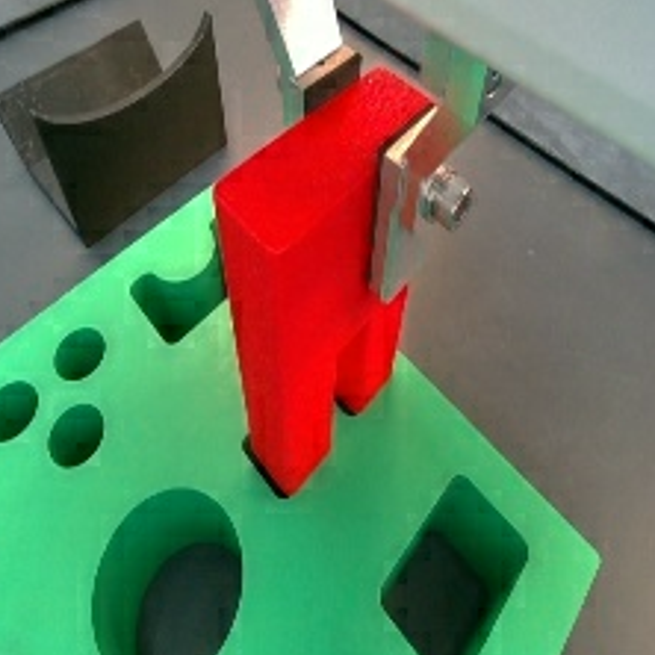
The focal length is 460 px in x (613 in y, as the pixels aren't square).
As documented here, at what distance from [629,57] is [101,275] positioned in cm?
22.7

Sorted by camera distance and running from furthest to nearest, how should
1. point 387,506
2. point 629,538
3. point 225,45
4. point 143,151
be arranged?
point 225,45 > point 143,151 > point 629,538 > point 387,506

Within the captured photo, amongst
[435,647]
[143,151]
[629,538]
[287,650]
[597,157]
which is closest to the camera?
[287,650]

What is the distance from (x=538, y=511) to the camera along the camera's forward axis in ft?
0.597

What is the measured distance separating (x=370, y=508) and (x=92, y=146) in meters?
0.230

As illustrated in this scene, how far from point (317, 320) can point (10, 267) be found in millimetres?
262

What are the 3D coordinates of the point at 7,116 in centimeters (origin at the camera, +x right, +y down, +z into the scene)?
(-22.6, -11.2, 32.2)

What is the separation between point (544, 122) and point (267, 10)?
33.0 centimetres

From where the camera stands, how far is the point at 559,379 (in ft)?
0.886

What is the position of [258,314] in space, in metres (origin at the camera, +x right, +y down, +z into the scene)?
(-0.018, -0.003, 0.123)

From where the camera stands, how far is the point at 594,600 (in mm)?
214

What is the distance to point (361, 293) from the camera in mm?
142

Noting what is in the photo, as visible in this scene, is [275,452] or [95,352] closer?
[275,452]

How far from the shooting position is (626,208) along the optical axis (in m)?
0.339

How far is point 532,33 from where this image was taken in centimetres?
6.7

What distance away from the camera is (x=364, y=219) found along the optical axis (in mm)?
125

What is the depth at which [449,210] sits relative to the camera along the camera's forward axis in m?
0.113

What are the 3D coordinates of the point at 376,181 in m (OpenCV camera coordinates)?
(0.013, -0.029, 0.121)

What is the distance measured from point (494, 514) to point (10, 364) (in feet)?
0.700

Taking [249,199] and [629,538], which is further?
[629,538]

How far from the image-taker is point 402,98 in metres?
0.131

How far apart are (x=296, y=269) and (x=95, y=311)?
0.485ft

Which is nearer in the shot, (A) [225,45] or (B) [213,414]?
(B) [213,414]
